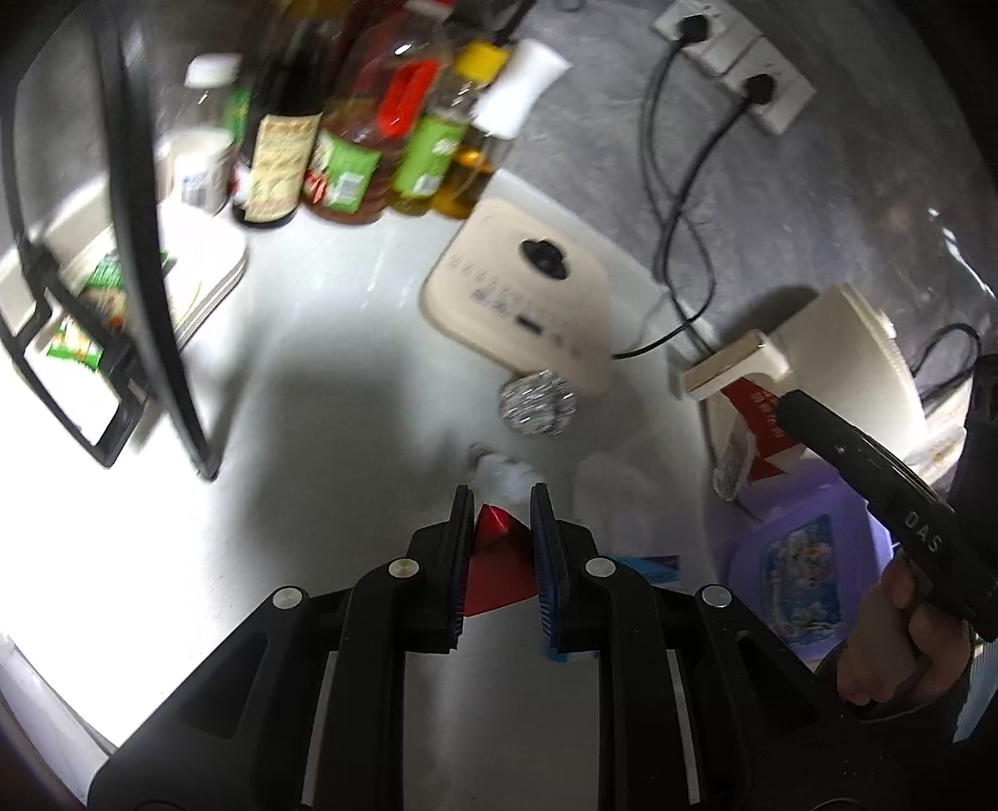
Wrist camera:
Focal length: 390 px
Query: Pulling the purple bin near (804, 554) to centre it in the picture: is the leading edge its left or right side?
Result: Left
Query: Which would a lidar pulse from the camera bounce back from sooner: the crumpled foil ball or the red wrapper?
Result: The red wrapper
Query: Suppose the purple bin near (804, 554) gets bumped leftward in the photo. Does that move it toward the centre?
Result: Yes
